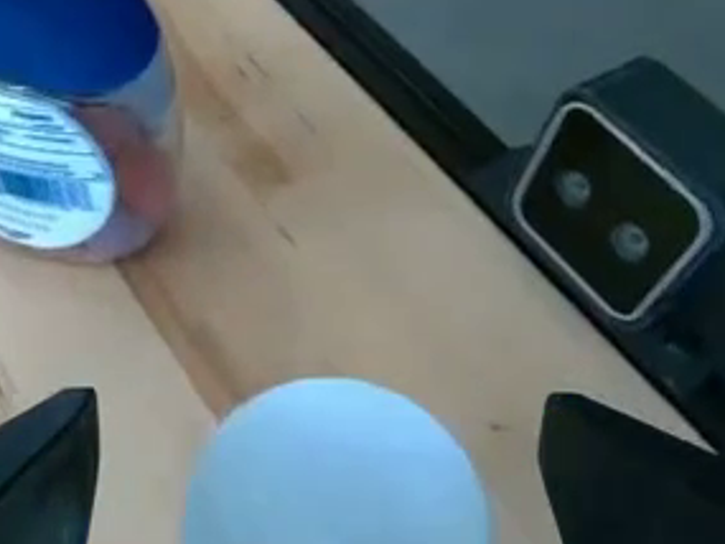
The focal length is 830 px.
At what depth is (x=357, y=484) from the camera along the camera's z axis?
0.105 meters

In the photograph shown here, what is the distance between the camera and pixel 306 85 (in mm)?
263

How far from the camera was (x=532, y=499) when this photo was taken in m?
0.201

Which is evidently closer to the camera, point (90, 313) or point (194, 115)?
point (90, 313)

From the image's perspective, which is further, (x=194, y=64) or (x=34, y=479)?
(x=194, y=64)

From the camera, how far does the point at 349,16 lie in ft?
0.919

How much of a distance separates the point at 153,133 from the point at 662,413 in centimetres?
14.1

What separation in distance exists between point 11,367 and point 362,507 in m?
0.132

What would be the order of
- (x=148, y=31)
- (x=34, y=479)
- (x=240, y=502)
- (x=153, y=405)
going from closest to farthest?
(x=34, y=479) → (x=240, y=502) → (x=148, y=31) → (x=153, y=405)

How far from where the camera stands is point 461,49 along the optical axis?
1.499 metres

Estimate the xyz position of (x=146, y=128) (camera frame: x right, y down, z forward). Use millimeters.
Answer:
(-48, -32, 177)

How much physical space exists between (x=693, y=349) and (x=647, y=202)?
0.046 metres

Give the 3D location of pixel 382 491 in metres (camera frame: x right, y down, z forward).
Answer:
(0.002, 0.028, 0.104)

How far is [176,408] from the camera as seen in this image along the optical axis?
0.656ft

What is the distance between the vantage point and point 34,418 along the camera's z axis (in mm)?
91

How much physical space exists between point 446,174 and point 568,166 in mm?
53

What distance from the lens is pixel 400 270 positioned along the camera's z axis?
229 mm

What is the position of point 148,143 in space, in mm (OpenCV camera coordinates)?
(-48, -29, 181)

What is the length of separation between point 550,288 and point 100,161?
0.408 ft

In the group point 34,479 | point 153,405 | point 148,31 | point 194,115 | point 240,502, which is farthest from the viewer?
point 194,115

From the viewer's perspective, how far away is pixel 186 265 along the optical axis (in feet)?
0.727

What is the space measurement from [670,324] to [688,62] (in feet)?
4.826
